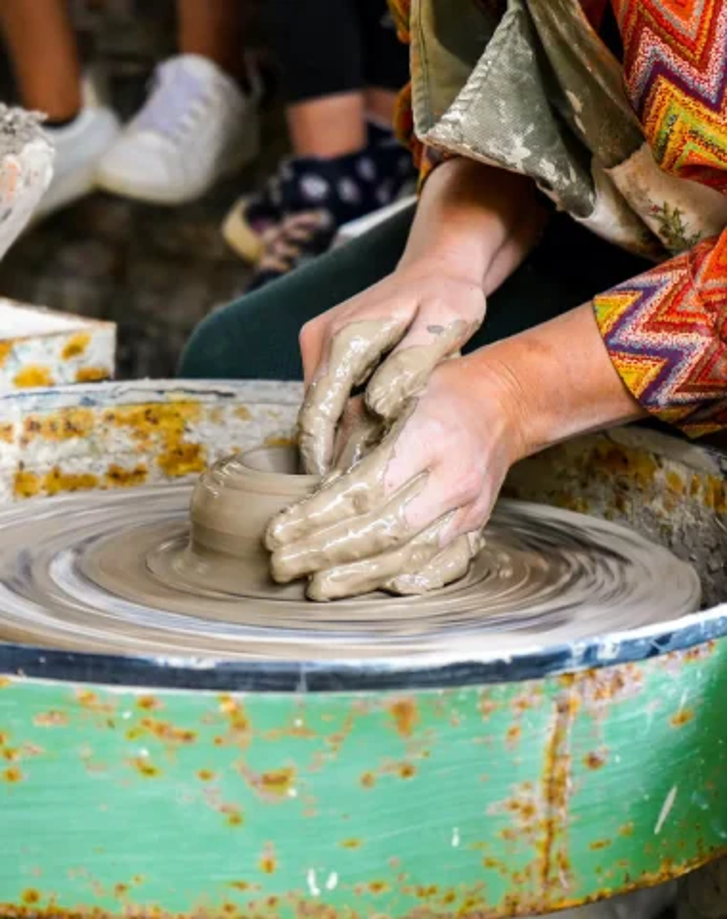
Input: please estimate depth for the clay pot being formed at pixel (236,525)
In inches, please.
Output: 51.0 inches from the camera.
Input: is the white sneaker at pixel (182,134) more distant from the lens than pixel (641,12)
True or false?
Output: True
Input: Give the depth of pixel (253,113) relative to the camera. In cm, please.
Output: The camera is 294.4 centimeters from pixel (253,113).
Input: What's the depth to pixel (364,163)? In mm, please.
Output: Close to 2635 millimeters.
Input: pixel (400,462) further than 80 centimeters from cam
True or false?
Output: True
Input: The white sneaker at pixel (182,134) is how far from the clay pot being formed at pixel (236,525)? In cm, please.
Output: The distance is about 156.5 centimeters.
